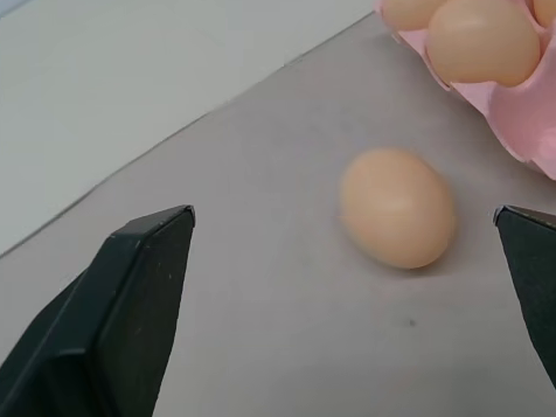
How far is the spot at pixel x=263, y=234 to the spot at pixel x=349, y=341? Give it in inches. Just the number.
Answer:
2.5
At what distance from the camera does the spot at pixel x=360, y=57 appear? Give it in inches. Just the number.
Answer:
9.9
Not the pixel distance, the real one: how far is the spot at pixel x=452, y=317 from the spot at pixel x=279, y=179? Give it in inches. Just the number.
Answer:
4.1
Please compute the straight-line distance between the spot at pixel x=513, y=120 and the spot at pixel x=256, y=96. Give it in inches. Just the number.
Answer:
5.7
Check whether the spot at pixel x=279, y=179 lies at a greater depth than the spot at pixel x=513, y=120. Yes or no?
Answer:
yes
From where this photo was taken, how far away is the spot at pixel x=452, y=317? Give it in inches. Just the number.
Answer:
6.0
Along the optical axis, what's the offset from the spot at pixel x=349, y=341 to the spot at pixel x=263, y=234? Give it in inches. Just the number.
Answer:
1.7
